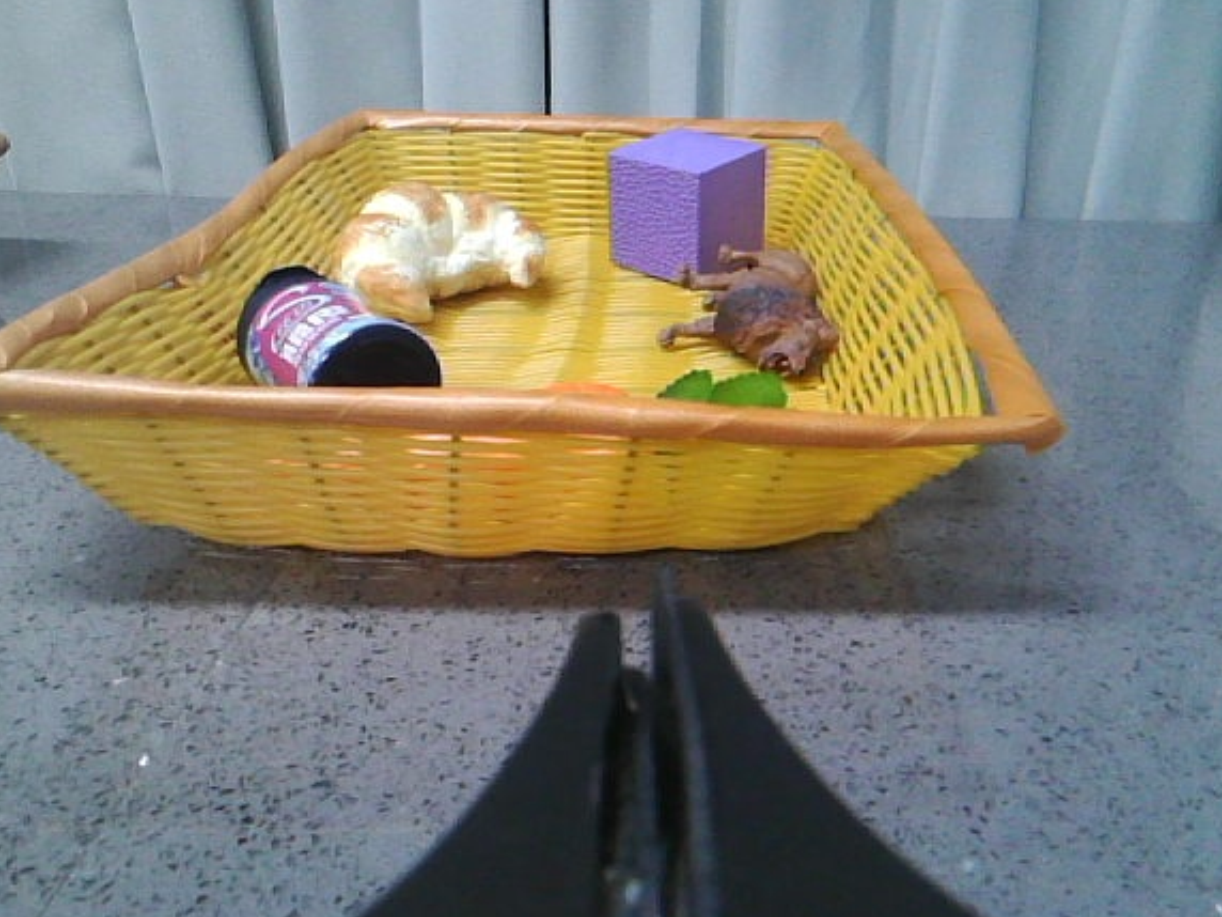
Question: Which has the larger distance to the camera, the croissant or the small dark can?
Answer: the croissant

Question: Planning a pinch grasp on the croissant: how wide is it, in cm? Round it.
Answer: 10 cm

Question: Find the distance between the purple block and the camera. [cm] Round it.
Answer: 51 cm

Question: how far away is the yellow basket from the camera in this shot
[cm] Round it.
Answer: 27 cm

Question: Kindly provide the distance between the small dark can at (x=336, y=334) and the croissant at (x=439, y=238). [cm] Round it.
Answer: 17 cm

